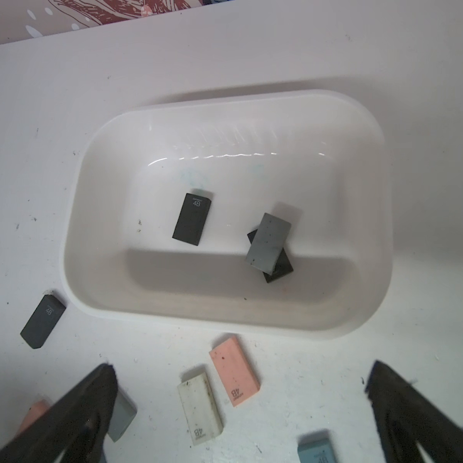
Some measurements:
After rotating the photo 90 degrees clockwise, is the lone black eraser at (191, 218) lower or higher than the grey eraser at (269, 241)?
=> higher
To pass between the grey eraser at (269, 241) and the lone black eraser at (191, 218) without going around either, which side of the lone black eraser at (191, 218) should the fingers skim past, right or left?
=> right
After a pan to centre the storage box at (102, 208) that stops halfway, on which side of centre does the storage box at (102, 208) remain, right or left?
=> left
